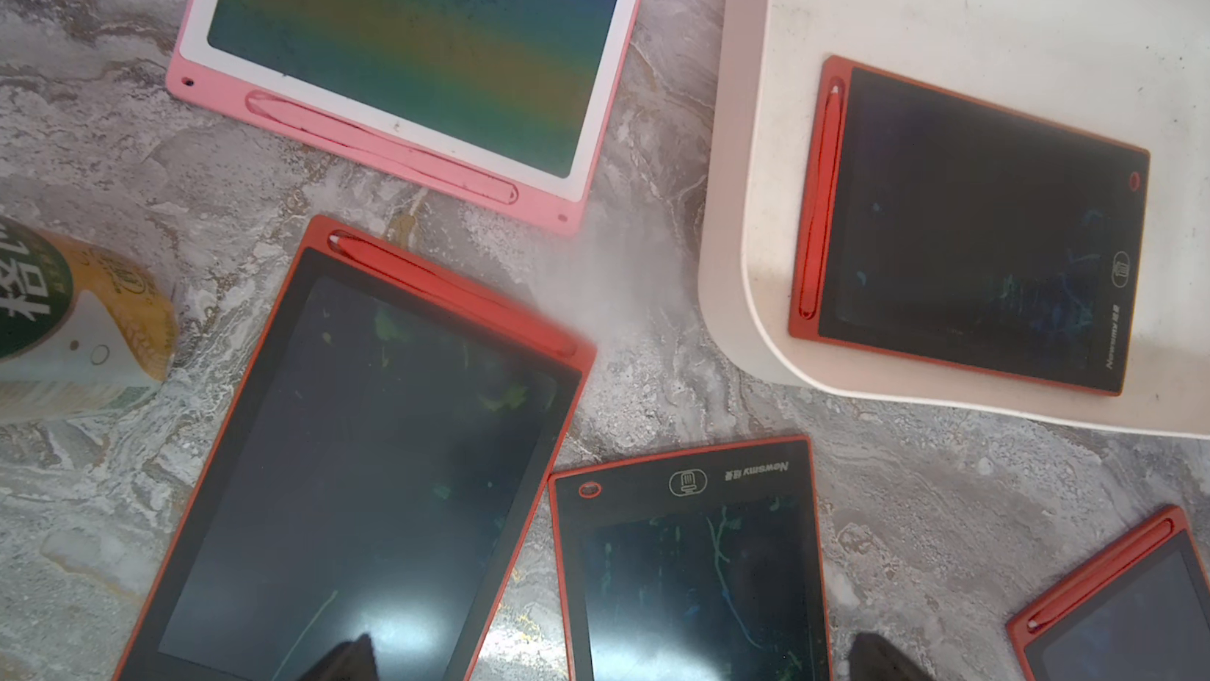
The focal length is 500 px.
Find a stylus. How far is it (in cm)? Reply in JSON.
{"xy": [835, 111], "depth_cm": 26.6}
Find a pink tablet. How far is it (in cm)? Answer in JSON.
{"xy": [438, 62], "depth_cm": 23.5}
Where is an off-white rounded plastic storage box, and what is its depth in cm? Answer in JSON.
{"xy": [1163, 47], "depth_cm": 31.3}
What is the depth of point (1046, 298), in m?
0.29
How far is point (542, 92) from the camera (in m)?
0.24
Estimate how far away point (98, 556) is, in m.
0.22
